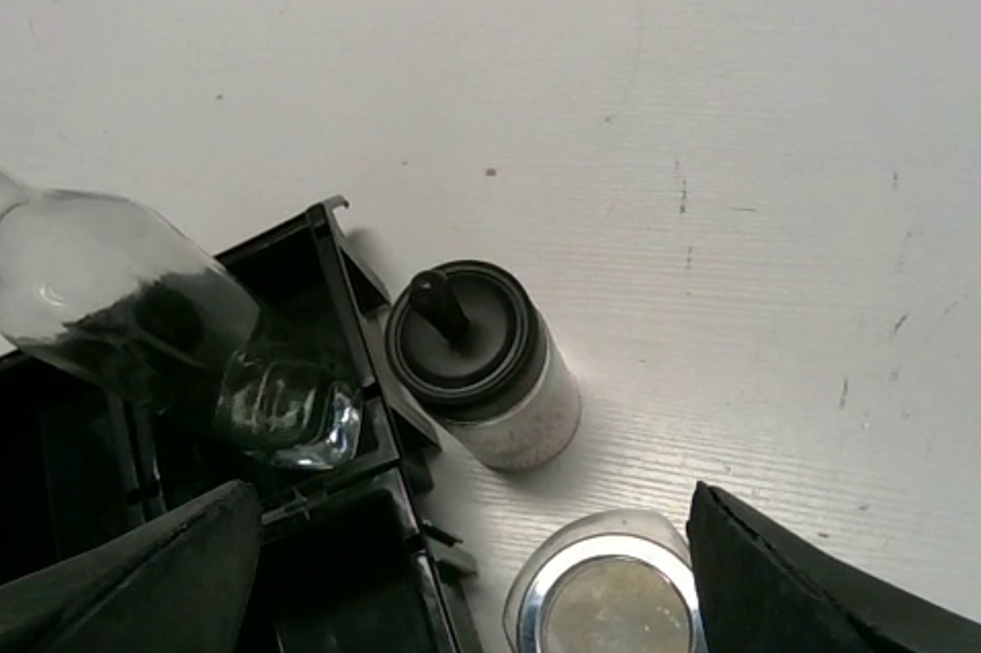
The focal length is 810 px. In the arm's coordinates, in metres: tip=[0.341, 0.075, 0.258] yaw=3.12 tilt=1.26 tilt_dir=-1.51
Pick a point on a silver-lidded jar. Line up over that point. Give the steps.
Silver-lidded jar: at (619, 647)
Going straight down, the gripper lands at: (586, 601)
Gap right in the image ≈ 0.010 m
Gap up in the image ≈ -0.015 m
Image right, in the arm's axes = (cos(yaw), sin(yaw)) = (cos(3.12), sin(3.12)) = (-1.000, 0.022)
Image up, in the arm's axes = (-sin(yaw), cos(yaw)) = (-0.022, -1.000)
Move = gap right · image right + gap up · image up = 0.010 · (-1.000, 0.022) + (-0.015) · (-0.022, -1.000) = (-0.010, 0.015) m
Goal = tip + move = (0.341, 0.075) + (-0.010, 0.015) = (0.331, 0.090) m
Distance to move = √((-0.010)² + 0.015²) = 0.018 m
Lined up before the move (within 0.02 m)? 0.018 < 0.02, so yes
